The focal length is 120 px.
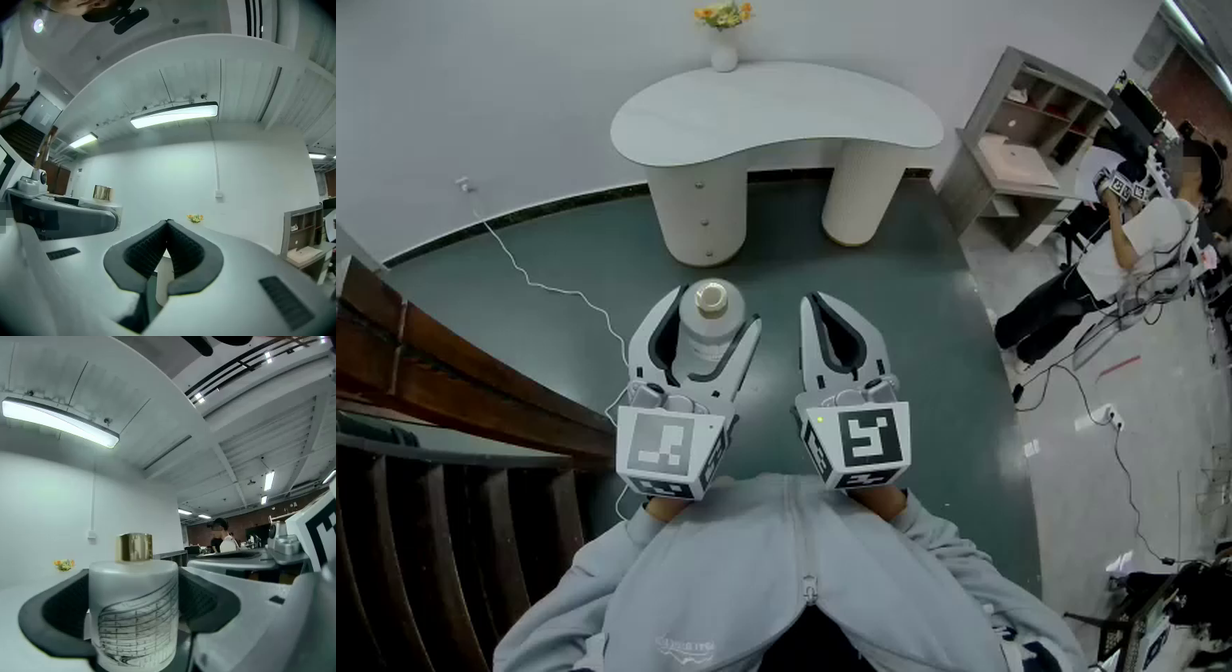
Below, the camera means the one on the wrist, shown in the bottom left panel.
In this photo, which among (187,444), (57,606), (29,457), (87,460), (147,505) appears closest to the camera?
(57,606)

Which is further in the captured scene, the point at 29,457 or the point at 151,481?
the point at 151,481

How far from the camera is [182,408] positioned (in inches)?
41.73

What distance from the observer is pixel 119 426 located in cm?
125.6

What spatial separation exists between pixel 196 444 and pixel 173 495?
4.488 feet

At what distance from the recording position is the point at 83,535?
100.6cm

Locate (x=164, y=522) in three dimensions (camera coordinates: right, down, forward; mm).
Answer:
(-60, 347, 2241)

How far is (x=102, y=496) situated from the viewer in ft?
4.392

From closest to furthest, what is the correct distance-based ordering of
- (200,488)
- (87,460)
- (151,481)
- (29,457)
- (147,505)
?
(29,457), (87,460), (147,505), (151,481), (200,488)

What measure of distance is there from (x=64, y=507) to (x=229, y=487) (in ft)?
12.833

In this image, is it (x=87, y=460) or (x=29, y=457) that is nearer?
(x=29, y=457)

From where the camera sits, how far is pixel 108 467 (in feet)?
5.094

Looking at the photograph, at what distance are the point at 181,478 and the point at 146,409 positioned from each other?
179.8 centimetres

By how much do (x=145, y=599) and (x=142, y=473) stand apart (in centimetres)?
219.6

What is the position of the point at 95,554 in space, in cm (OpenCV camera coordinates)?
(-75.3, 54.4, 104.7)

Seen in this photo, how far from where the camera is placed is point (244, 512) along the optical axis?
210.00 inches

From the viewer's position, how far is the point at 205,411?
137.0 centimetres

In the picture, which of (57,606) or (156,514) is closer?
(57,606)

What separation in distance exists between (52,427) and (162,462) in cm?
159.0

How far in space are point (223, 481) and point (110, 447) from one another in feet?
9.589

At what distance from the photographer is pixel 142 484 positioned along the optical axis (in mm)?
2046

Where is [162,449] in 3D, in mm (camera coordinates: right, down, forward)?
(-66, -851, 1826)

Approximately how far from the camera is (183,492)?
3.525 m
